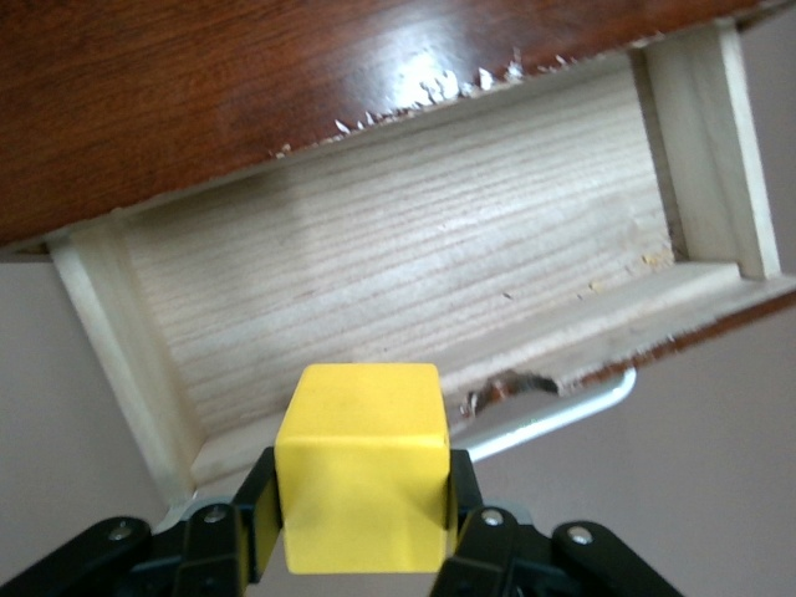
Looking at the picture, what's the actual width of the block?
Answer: 2 inches
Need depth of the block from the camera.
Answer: 5 inches
